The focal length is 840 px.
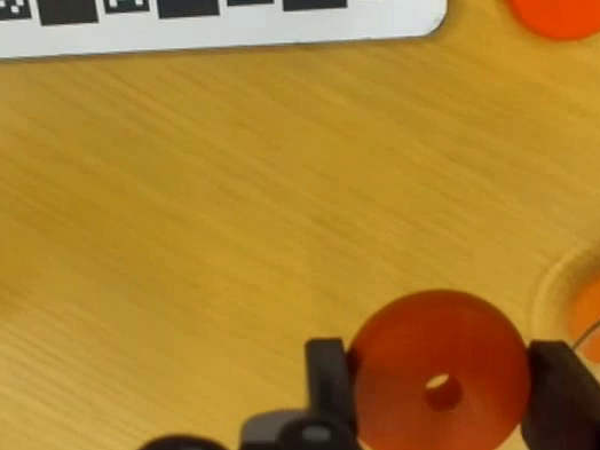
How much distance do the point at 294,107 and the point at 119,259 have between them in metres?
0.087

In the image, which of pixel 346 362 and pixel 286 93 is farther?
pixel 286 93

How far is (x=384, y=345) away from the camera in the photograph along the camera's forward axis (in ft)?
0.512

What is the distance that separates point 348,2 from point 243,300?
0.362 ft

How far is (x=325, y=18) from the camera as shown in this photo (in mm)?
265

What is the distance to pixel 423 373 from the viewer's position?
0.512 feet

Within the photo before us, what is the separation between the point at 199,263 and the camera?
0.303m

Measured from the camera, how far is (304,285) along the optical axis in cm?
29.9

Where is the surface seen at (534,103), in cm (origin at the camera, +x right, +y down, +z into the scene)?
(7.4, -3.8, 27.0)

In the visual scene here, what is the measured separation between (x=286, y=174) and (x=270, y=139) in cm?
1.3

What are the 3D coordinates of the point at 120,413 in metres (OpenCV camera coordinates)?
(-0.071, 0.075, 0.327)

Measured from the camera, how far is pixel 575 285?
285mm

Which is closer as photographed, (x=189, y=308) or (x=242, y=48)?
(x=242, y=48)

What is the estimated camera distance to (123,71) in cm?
28.6

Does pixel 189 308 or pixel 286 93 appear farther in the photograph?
pixel 189 308

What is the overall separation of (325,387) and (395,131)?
5.90 inches

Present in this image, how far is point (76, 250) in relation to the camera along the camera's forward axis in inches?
12.16

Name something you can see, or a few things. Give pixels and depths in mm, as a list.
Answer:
- orange circle (439,435): 158 mm
- orange circles (598,293): 277 mm
